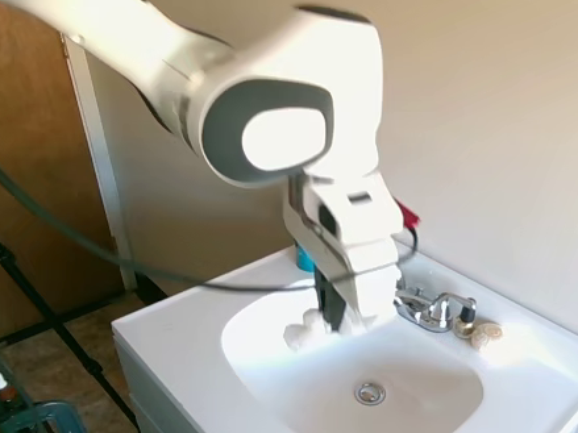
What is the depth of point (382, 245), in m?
0.469
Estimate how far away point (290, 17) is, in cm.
40.5
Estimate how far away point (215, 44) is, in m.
0.439
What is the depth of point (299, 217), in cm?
57.7
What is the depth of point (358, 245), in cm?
46.2
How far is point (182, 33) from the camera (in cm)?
43.7
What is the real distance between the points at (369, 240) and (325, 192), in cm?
5.8
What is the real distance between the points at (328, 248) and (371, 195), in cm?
7.8
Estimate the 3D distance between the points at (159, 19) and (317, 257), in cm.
26.1
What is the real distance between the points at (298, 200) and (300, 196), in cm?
0.8
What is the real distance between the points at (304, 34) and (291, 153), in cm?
9.0
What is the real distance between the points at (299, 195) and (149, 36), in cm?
17.9
